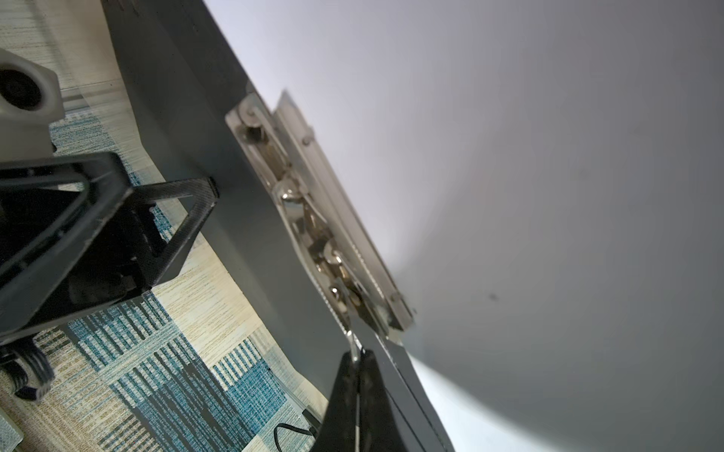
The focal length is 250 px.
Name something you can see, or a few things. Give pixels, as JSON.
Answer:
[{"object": "metal clip", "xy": [313, 219]}]

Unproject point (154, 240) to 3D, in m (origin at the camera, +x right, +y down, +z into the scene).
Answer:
(-0.142, 0.011, 0.178)

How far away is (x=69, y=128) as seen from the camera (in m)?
0.53

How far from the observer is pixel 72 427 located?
485mm

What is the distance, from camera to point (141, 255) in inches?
6.82

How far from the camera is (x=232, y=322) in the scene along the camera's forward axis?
65.8cm

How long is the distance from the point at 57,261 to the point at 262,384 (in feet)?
2.31

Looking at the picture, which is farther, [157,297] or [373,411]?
[157,297]

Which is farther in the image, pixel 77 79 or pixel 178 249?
pixel 77 79

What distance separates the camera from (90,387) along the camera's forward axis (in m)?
0.50

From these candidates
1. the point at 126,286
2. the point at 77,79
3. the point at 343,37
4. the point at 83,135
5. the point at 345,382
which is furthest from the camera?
the point at 83,135

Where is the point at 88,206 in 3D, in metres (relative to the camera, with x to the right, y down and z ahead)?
(-0.121, -0.007, 0.114)

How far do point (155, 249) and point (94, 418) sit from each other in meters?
0.61

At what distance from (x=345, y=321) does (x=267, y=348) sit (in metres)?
0.70

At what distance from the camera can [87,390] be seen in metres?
0.50

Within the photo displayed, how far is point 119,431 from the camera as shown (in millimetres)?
519

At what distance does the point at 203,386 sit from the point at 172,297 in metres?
0.21

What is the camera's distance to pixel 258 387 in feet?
2.21
